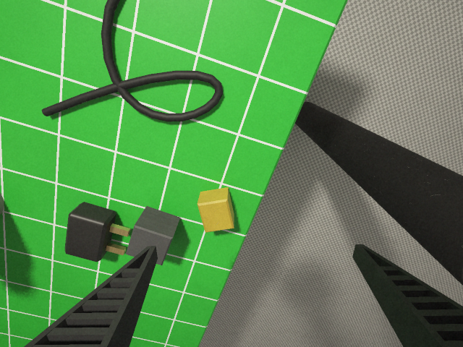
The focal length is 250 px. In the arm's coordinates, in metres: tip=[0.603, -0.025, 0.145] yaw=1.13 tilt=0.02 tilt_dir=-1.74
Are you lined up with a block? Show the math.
Block: pixel (216, 210)
Spot straight below the gripper: (245, 154)
Offset right in the image ≈ -0.022 m
Offset up in the image ≈ -0.038 m
Image right, in the arm's axes = (cos(yaw), sin(yaw)) = (cos(1.13), sin(1.13)) = (0.427, 0.904)
Image up, in the arm's axes = (-sin(yaw), cos(yaw)) = (-0.904, 0.427)
Move = offset right × image right + offset up × image up = -0.022 × (0.427, 0.904) + (-0.038) × (-0.904, 0.427) = (0.025, -0.036) m
Target = tip + move = (0.603, -0.025) + (0.025, -0.036) = (0.628, -0.061) m
Distance to move = √(0.025² + (-0.036)²) = 0.044 m
Lined up (within 0.02 m)? 0.044 ≥ 0.02, so no
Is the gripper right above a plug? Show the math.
Plug: pixel (92, 232)
Spot straight below the gripper: (245, 154)
Offset right in the image ≈ -0.124 m
Offset up in the image ≈ -0.061 m
Image right, in the arm's axes = (cos(yaw), sin(yaw)) = (cos(1.13), sin(1.13)) = (0.427, 0.904)
Image up, in the arm's axes = (-sin(yaw), cos(yaw)) = (-0.904, 0.427)
Move = offset right × image right + offset up × image up = -0.124 × (0.427, 0.904) + (-0.061) × (-0.904, 0.427) = (0.002, -0.138) m
Target = tip + move = (0.603, -0.025) + (0.002, -0.138) = (0.605, -0.163) m
Distance to move = √(0.002² + (-0.138)²) = 0.138 m
Lined up (within 0.02 m)? 0.138 ≥ 0.02, so no
